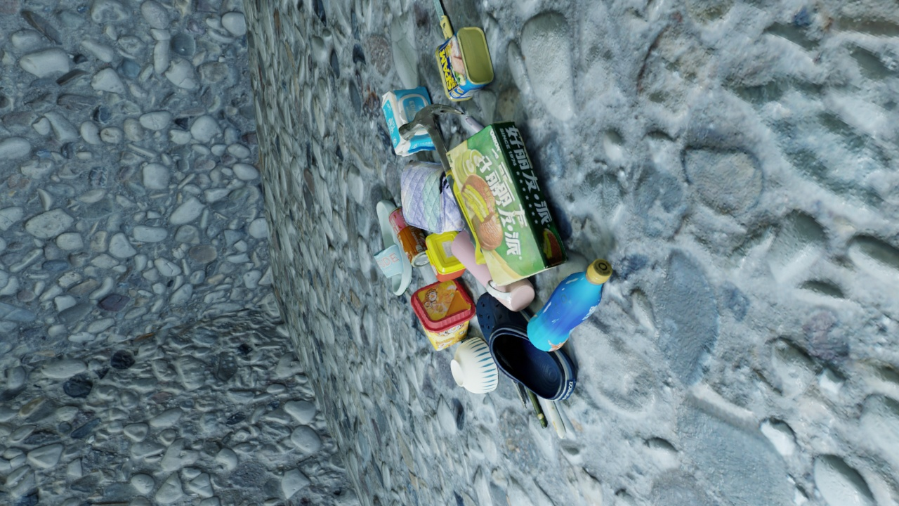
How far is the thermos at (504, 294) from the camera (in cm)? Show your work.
Opposite edges: (451, 242), (530, 304)
Actual span parallel to the image plane ≈ 17.8 cm
Span in the image = √((530 - 451)² + (304 - 242)²) = 100 px
Focal length ≈ 640 px
Depth = focal length · actual span / span in the image = 640 · 17.8 / 100 = 113.9 cm
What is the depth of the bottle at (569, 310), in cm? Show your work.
Opposite edges: (608, 261), (533, 345)
Actual span parallel to the image plane ≈ 16.6 cm
Span in the image = √((608 - 533)² + (345 - 261)²) = 113 px
Depth = focal length · actual span / span in the image = 640 · 16.6 / 113 = 94.0 cm
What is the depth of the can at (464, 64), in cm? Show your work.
Opposite edges: (455, 32), (471, 96)
Actual span parallel to the image plane ≈ 11.1 cm
Span in the image = √((471 - 455)² + (96 - 32)²) = 66 px
Depth = focal length · actual span / span in the image = 640 · 11.1 / 66 = 107.6 cm
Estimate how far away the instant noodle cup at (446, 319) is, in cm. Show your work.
Opposite edges: (432, 283), (461, 341)
Actual span parallel to the image plane ≈ 13.6 cm
Span in the image = √((461 - 432)² + (341 - 283)²) = 65 px
Depth = focal length · actual span / span in the image = 640 · 13.6 / 65 = 133.9 cm
